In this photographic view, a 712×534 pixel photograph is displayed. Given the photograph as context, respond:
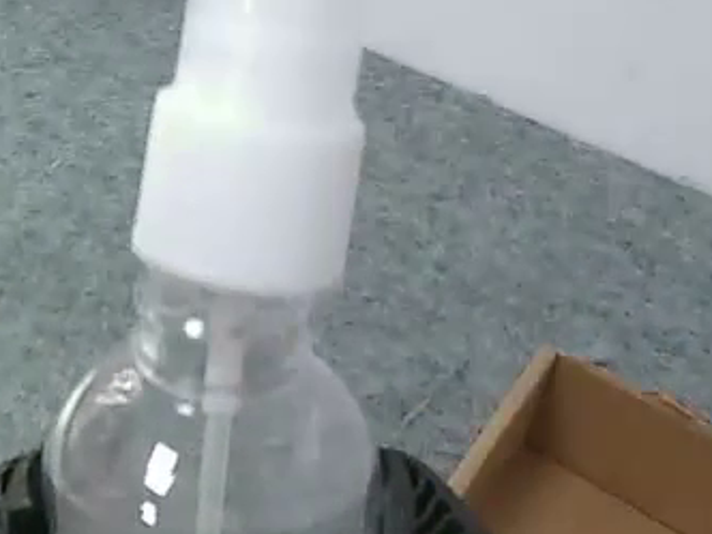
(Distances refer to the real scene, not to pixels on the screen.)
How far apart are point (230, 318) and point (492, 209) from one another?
1.116 ft

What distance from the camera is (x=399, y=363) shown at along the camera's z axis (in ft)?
1.22

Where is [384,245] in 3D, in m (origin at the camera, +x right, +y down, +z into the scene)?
(0.012, -0.009, 0.412)

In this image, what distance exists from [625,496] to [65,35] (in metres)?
0.34

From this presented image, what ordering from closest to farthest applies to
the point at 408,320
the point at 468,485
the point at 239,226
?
the point at 239,226 < the point at 468,485 < the point at 408,320

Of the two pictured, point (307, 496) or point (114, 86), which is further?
point (114, 86)

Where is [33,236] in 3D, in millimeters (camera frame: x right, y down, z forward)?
(-133, -13, 388)

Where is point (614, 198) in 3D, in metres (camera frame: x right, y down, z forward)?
(0.115, -0.031, 0.452)

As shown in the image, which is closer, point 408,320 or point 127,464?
point 127,464

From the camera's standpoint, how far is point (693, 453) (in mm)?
329

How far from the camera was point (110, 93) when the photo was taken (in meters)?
0.45

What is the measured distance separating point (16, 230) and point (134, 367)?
30.1cm

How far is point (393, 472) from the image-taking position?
12.1 cm

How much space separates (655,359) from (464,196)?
4.21 inches

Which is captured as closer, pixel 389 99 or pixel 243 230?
pixel 243 230

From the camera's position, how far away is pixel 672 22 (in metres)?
0.46

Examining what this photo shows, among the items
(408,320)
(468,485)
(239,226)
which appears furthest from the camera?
(408,320)

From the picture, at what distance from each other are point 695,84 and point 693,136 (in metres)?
0.03

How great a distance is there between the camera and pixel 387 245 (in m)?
0.41

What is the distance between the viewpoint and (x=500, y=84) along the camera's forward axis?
0.50 metres

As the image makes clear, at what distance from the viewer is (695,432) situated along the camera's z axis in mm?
325

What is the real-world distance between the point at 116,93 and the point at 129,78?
0.51 inches

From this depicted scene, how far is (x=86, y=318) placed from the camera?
364 mm
